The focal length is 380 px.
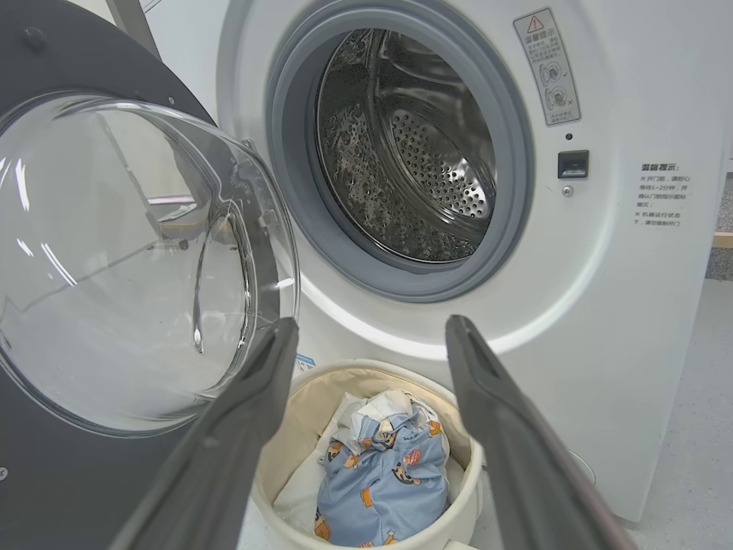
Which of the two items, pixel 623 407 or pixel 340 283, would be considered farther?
pixel 340 283

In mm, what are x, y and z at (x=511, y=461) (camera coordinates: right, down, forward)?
(24, 31, 63)

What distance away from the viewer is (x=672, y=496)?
1.595 feet

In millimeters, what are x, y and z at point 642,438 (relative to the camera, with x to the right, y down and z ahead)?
(279, 166, 373)

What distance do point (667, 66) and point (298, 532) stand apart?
1.587 ft

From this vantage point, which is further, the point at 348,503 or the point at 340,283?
the point at 340,283

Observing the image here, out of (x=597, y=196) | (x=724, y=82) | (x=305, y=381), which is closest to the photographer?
(x=724, y=82)

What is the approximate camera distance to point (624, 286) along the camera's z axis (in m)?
0.30

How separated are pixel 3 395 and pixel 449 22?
1.284 feet

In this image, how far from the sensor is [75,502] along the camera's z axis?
0.784 feet

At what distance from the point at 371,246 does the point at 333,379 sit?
216 millimetres

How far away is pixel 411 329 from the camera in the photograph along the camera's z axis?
0.53 metres

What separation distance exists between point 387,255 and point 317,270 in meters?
0.11

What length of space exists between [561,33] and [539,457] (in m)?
0.30

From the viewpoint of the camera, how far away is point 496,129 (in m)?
0.31

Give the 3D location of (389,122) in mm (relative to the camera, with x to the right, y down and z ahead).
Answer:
(41, -288, 711)

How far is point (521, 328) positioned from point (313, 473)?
0.36 metres

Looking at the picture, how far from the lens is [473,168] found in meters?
0.69

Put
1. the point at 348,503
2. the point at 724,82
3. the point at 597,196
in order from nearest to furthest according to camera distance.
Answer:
the point at 724,82 < the point at 597,196 < the point at 348,503

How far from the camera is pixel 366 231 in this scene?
581 millimetres

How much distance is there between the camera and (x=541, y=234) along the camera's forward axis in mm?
344

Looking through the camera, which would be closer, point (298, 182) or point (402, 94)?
point (298, 182)

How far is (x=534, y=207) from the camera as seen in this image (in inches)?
13.20
